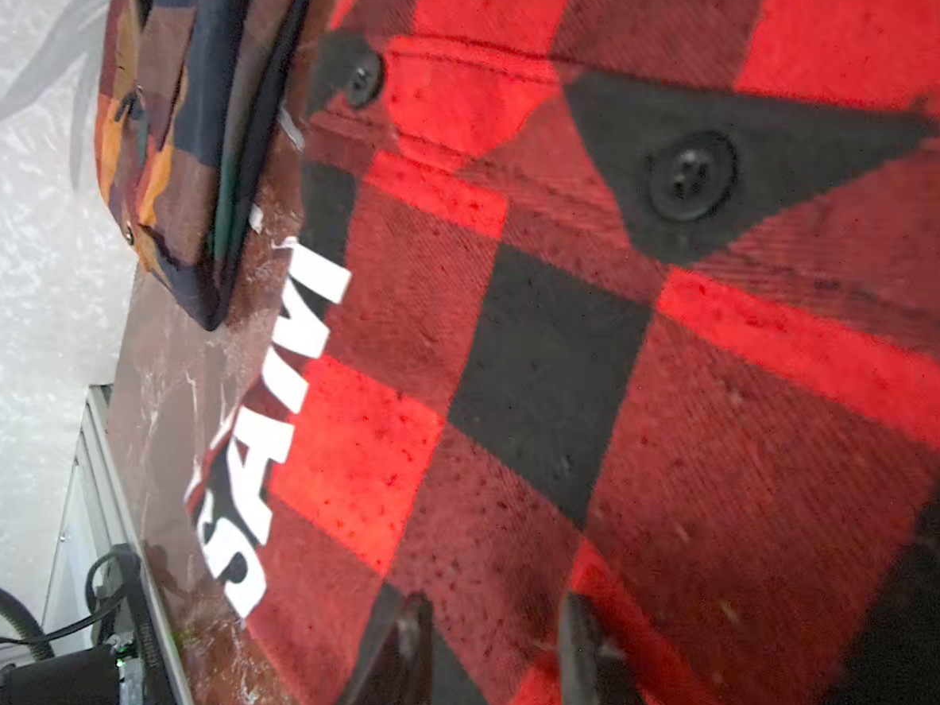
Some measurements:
For the fingers to point straight at the folded brown plaid shirt at pixel (176, 78), how much horizontal and vertical travel is needed?

Left: 18.7 cm, then up: 5.9 cm.

How far forward, along the gripper's axis, is the folded brown plaid shirt at pixel (176, 78) from the tips of the jaws?

29.3 cm.

